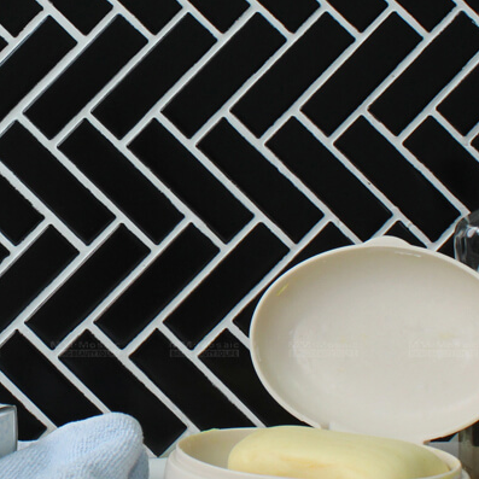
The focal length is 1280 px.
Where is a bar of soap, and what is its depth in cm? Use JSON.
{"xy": [332, 455], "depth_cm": 49.3}
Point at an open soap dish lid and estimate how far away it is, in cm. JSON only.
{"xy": [386, 340], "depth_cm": 56.0}
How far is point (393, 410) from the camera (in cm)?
55.4
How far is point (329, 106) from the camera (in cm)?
62.4
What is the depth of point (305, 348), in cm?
56.6
